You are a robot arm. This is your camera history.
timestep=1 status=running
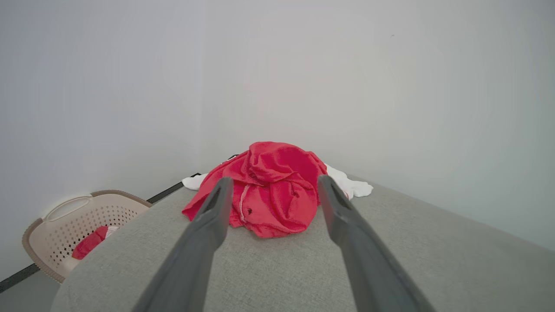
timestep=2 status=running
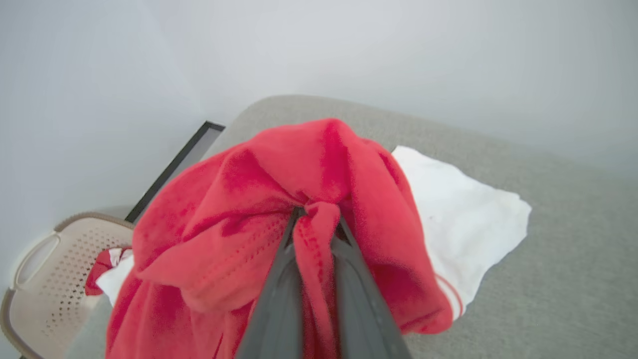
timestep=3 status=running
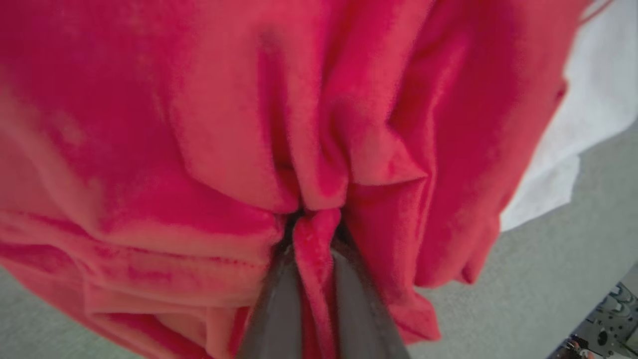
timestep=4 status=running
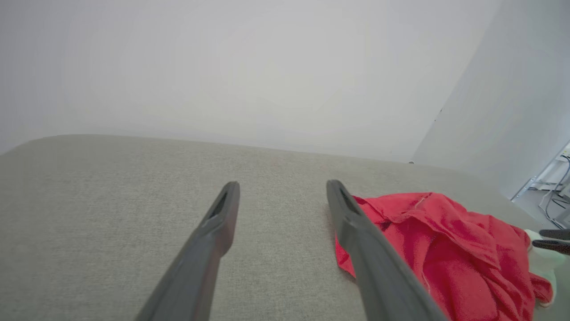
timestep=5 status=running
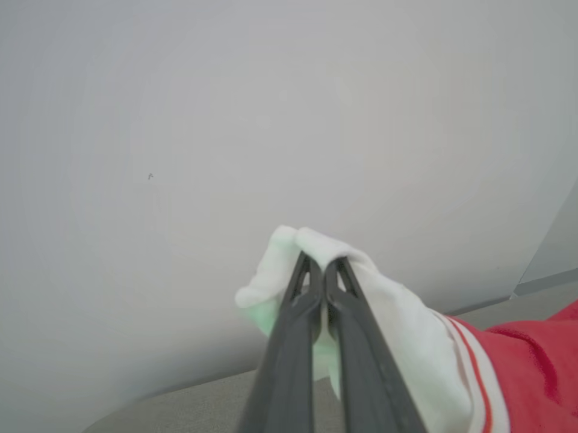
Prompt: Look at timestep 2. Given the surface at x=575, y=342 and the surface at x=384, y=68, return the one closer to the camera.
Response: surface at x=575, y=342

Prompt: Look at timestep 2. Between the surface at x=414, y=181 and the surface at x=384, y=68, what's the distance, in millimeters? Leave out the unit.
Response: 211

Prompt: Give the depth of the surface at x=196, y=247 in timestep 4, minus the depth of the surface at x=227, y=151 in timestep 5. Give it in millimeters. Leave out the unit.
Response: -306

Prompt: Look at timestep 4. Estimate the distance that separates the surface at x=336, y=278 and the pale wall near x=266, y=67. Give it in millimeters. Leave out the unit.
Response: 456

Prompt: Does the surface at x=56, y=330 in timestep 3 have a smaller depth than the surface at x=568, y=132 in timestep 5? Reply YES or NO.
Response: YES.

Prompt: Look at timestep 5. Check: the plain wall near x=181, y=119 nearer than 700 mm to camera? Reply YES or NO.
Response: YES.

